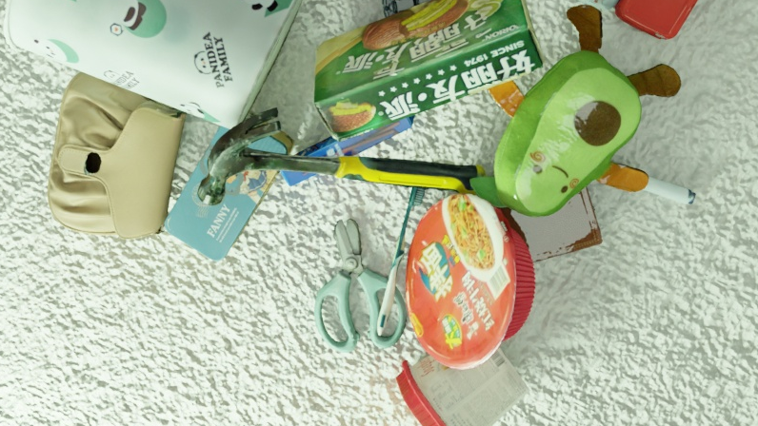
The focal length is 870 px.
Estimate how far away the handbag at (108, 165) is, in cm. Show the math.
Edge pixels: (123, 88), (95, 234)
Actual span ≈ 17.5 cm
Span in pixels = √((123 − 95)² + (234 − 88)²) = 149 px
Depth = focal length × actual span / span in pixels = 870 × 17.5 / 149 = 102.2 cm
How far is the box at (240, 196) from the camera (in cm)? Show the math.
Edge pixels: (270, 137), (200, 253)
Actual span ≈ 16.2 cm
Span in pixels = √((270 − 200)² + (253 − 137)²) = 135 px
Depth = focal length × actual span / span in pixels = 870 × 16.2 / 135 = 104.4 cm
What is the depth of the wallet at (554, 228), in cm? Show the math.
Edge pixels: (524, 236), (595, 213)
Actual span ≈ 8.7 cm
Span in pixels = √((595 − 524)² + (236 − 213)²) = 75 px
Depth = focal length × actual span / span in pixels = 870 × 8.7 / 75 = 100.9 cm
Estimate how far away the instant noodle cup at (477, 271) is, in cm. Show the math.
Edge pixels: (468, 193), (468, 368)
Actual span ≈ 19.7 cm
Span in pixels = 368 − 193 = 175 px
Depth = focal length × actual span / span in pixels = 870 × 19.7 / 175 = 97.9 cm
